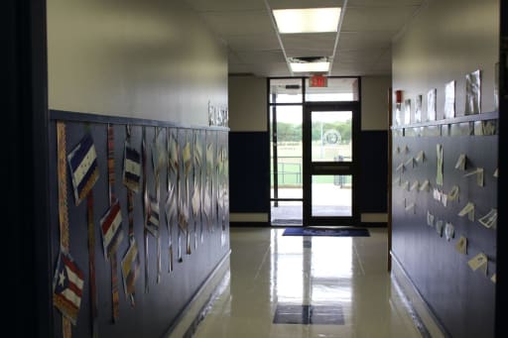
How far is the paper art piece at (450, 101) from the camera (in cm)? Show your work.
Opposite edges: (449, 81), (449, 118)
True size ≈ 26.5 cm
Size in the image = 118 - 81 = 37 px
Focal length ≈ 560 px
Distance from the camera = focal length · true size / size in the image = 560 · 26.5 / 37 = 401.1 cm
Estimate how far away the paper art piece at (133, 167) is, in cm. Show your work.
Opposite edges: (132, 147), (132, 191)
True size ≈ 26.0 cm
Size in the image = 191 - 147 = 44 px
Distance from the camera = focal length · true size / size in the image = 560 · 26.0 / 44 = 330.9 cm
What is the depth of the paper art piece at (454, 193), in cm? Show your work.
Opposite edges: (454, 185), (452, 201)
True size ≈ 10.9 cm
Size in the image = √((454 - 452)² + (201 - 185)²) = 16 px
Distance from the camera = focal length · true size / size in the image = 560 · 10.9 / 16 = 381.5 cm
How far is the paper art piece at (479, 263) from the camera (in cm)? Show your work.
Opposite edges: (484, 254), (485, 275)
True size ≈ 11.8 cm
Size in the image = √((485 - 484)² + (275 - 254)²) = 21 px
Distance from the camera = focal length · true size / size in the image = 560 · 11.8 / 21 = 314.7 cm
